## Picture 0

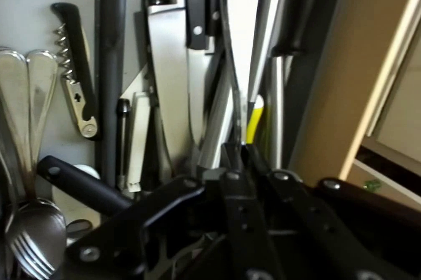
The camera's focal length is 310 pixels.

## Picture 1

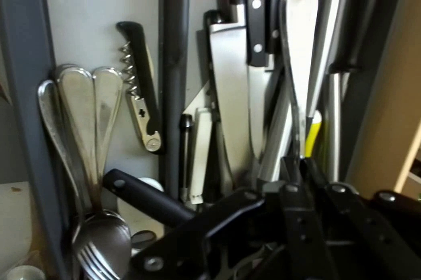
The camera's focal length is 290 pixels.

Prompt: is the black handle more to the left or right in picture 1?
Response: left

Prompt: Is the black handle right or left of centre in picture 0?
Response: left

